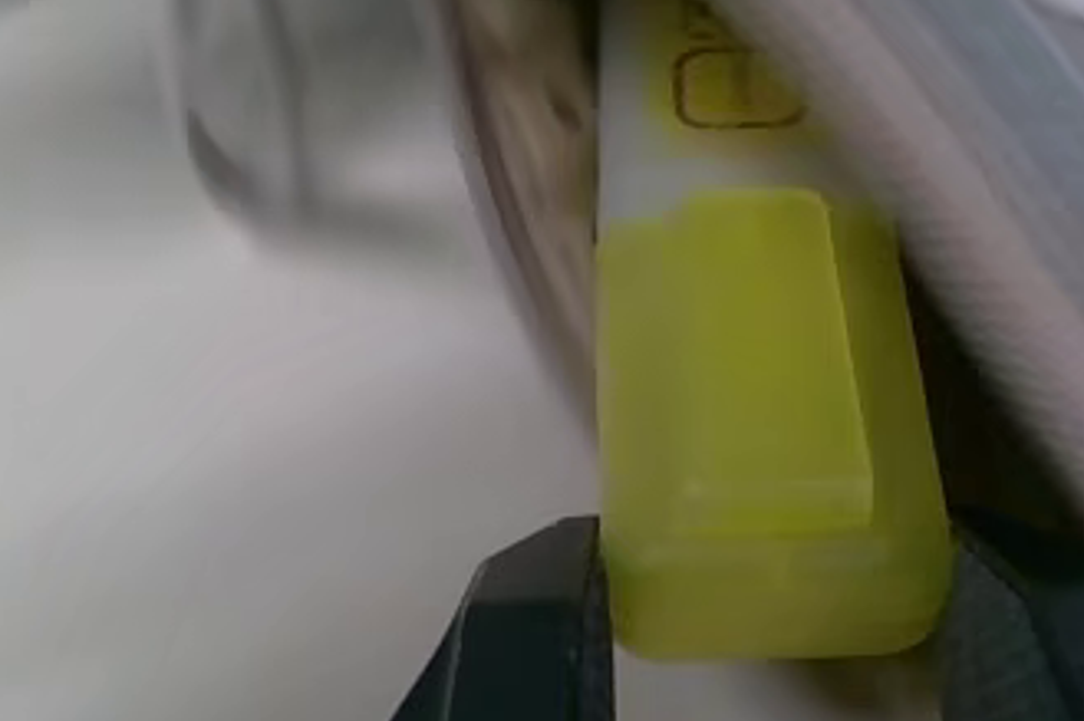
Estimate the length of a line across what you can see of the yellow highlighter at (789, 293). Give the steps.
Physical size ≈ 2.3 cm
Opposite edges: (598, 300), (901, 289)
Size in pixels = √((901 − 598)² + (300 − 289)²) = 303 px
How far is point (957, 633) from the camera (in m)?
0.09
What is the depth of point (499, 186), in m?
0.13
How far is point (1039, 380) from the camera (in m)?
0.09
